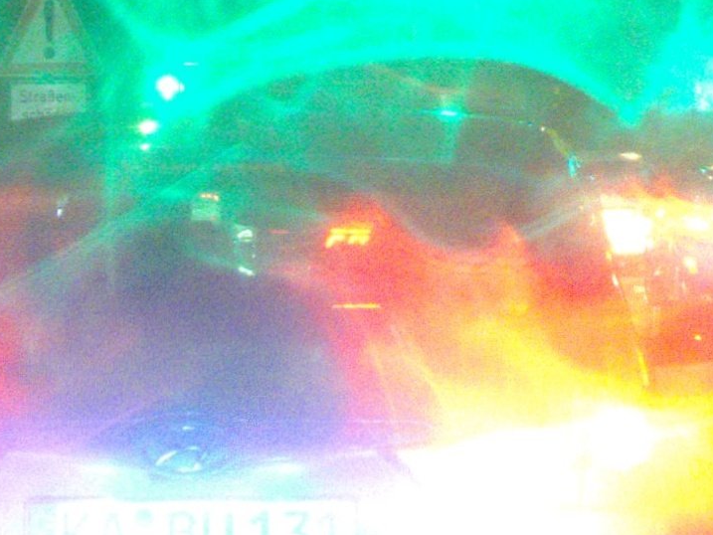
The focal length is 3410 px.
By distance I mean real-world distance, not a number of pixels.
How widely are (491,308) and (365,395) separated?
0.79ft

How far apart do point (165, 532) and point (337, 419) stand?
319 millimetres

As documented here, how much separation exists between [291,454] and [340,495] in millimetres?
108

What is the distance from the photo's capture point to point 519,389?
17.3 feet

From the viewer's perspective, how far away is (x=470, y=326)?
17.5ft

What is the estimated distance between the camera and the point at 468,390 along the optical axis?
5300 millimetres

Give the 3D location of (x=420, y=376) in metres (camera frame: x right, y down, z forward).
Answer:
(0.10, 0.17, 5.32)

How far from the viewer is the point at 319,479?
17.5ft

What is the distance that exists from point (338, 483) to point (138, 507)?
0.31 meters

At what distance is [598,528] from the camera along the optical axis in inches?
210

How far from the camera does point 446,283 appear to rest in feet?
17.6

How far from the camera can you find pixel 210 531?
5277mm

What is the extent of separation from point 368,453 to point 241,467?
20 cm

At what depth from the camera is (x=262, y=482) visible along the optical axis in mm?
5294

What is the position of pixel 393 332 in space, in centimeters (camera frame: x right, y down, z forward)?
(6, 10, 532)

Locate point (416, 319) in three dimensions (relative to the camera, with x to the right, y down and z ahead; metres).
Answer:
(0.09, 0.08, 5.30)

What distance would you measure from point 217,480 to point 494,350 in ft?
1.56

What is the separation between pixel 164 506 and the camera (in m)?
5.32
